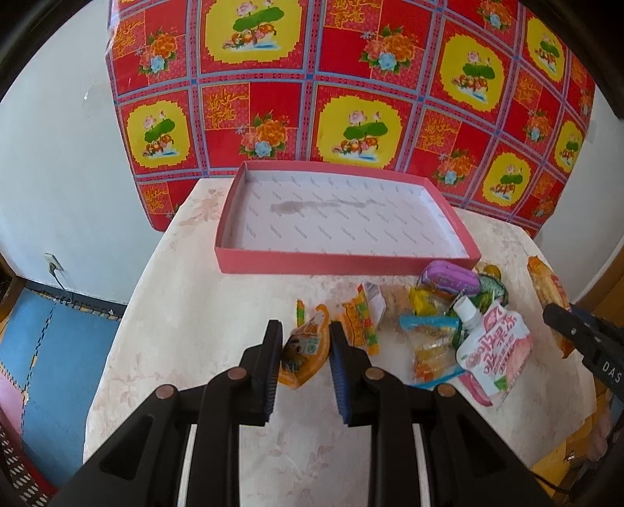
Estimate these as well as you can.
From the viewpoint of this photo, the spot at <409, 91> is 0.22m away.
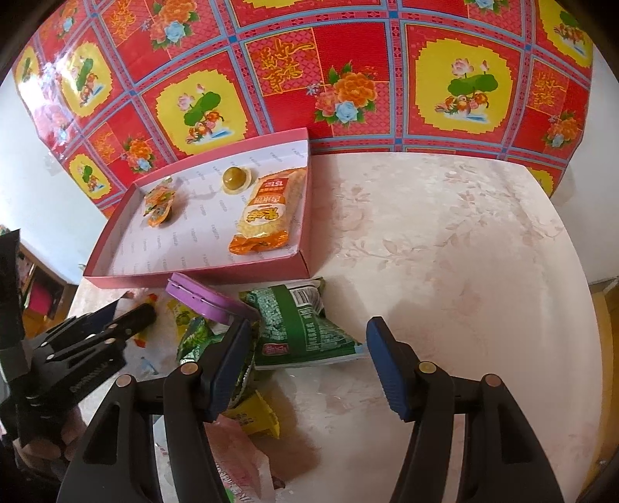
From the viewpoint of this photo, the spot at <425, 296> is 0.14m away.
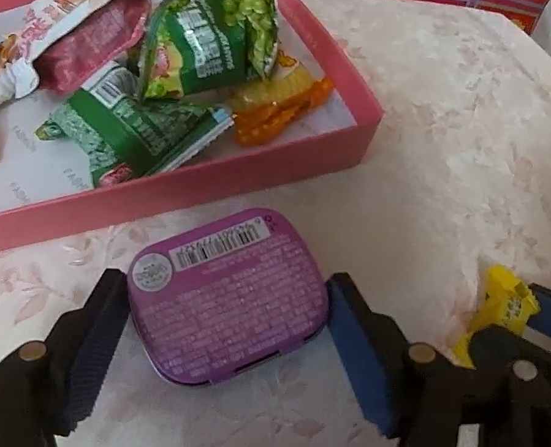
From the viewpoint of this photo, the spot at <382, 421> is 0.07m away.
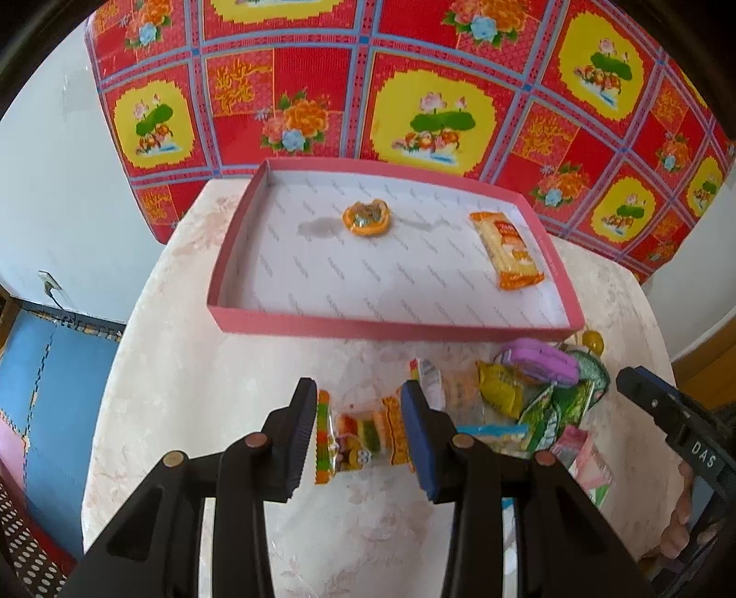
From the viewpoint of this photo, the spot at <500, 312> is 0.21m away.
